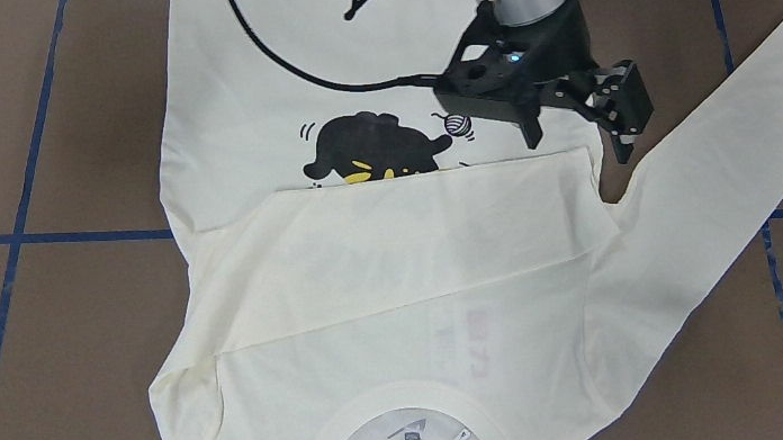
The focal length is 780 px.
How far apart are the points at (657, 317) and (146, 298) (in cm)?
51.7
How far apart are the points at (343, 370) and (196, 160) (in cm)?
27.9
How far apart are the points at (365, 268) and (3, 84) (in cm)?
46.6
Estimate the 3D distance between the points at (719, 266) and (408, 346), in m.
0.341
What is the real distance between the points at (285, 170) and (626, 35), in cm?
43.8
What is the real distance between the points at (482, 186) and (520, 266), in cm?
9.7
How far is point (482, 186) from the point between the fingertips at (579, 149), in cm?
16.9
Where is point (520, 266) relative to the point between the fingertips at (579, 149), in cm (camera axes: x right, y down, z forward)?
-4.5, 12.6, 10.3
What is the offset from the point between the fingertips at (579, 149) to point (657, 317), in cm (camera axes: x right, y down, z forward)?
9.0, 17.2, 7.3
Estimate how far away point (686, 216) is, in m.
0.852
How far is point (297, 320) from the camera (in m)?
0.782
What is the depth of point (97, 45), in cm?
90.4
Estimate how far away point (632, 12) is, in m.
0.964
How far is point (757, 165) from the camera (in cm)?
88.1
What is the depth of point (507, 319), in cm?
79.1
